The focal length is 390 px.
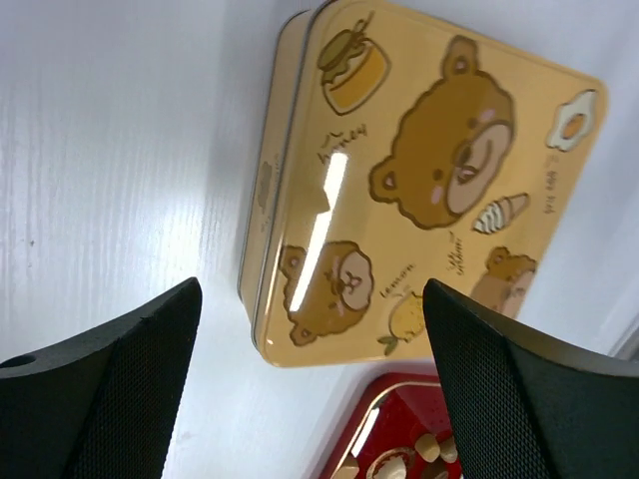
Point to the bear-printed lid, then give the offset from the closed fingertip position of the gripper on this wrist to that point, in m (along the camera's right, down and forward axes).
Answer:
(439, 179), offset (0.063, -0.049, 0.046)

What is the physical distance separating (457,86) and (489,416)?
0.468ft

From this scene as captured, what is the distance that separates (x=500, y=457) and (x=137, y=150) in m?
0.198

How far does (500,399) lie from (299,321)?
0.124 m

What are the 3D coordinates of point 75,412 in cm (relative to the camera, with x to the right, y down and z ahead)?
(-4.5, 3.2, 7.2)

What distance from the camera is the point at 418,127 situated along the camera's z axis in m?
0.179

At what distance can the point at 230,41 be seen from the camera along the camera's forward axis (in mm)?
193

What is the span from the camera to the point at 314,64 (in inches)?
6.04

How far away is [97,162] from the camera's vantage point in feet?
0.635

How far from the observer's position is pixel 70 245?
205 millimetres

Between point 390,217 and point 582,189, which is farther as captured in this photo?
point 582,189

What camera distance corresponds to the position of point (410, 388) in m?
0.347

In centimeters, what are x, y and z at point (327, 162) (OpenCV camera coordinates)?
(0.3, -3.5, 17.1)

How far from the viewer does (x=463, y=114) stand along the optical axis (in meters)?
0.185

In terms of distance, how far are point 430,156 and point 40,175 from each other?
189mm

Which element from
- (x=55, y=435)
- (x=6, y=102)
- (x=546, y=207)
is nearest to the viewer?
(x=55, y=435)

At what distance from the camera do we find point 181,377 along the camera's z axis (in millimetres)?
126

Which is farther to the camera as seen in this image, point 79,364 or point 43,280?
point 43,280
